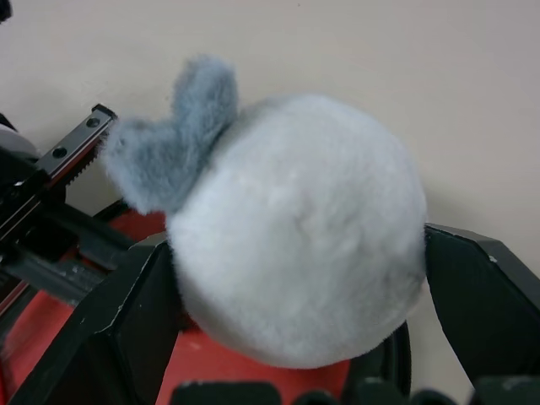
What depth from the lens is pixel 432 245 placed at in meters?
0.09

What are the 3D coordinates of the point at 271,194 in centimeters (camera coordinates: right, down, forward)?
(0.1, -0.2, 7.3)

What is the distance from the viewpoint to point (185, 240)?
0.254ft

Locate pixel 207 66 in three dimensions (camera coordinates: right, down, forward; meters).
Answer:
(-0.013, -0.031, 0.076)

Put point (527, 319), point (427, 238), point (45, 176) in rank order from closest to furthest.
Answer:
point (527, 319), point (427, 238), point (45, 176)

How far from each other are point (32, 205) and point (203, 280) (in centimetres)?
9.6

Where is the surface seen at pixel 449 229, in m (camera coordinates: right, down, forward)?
(0.049, 0.007, 0.088)

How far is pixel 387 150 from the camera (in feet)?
0.28

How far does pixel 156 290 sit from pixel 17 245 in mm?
88

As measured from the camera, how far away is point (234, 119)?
8.2 cm

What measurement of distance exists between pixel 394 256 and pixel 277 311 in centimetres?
3.2

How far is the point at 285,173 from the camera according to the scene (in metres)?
0.07

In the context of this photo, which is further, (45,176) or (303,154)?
(45,176)

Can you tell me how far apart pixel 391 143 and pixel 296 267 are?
0.04 meters

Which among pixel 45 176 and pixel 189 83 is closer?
pixel 189 83

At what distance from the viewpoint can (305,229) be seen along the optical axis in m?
0.07

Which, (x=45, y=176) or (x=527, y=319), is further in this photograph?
(x=45, y=176)

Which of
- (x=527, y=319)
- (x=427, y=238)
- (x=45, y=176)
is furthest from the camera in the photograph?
(x=45, y=176)

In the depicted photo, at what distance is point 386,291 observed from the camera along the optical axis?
0.268 ft

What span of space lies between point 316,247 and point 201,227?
0.086 ft

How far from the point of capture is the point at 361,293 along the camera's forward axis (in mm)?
79

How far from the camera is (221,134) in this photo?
0.261ft
